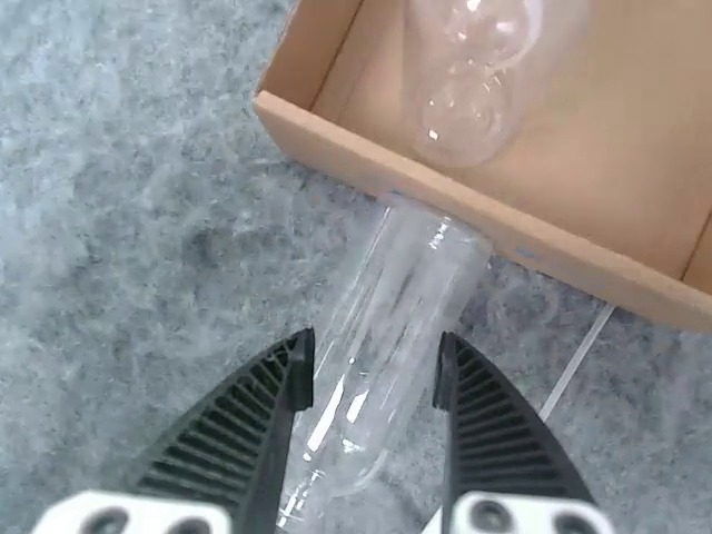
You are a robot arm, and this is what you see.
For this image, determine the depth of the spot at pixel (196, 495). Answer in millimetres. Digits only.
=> 77
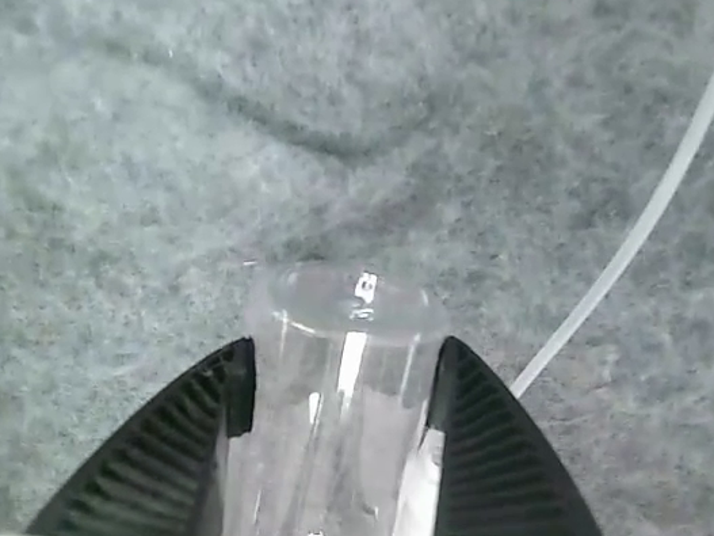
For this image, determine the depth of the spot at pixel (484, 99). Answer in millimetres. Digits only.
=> 136
